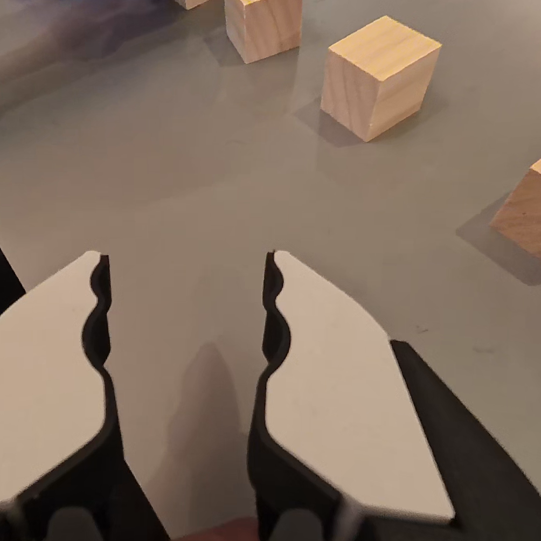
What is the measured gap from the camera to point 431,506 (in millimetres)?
66

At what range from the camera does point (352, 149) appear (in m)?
0.258

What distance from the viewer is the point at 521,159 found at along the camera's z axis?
0.826 ft

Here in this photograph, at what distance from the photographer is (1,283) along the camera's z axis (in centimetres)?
38.0

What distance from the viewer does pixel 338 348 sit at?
0.093 m

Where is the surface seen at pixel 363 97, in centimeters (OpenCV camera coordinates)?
(4.3, -8.8, 24.2)

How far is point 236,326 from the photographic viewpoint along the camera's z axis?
0.658ft

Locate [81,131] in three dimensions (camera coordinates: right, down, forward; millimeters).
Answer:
(-127, -90, 270)

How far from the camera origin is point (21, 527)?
0.055 metres

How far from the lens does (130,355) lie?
191mm

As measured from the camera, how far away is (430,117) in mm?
269
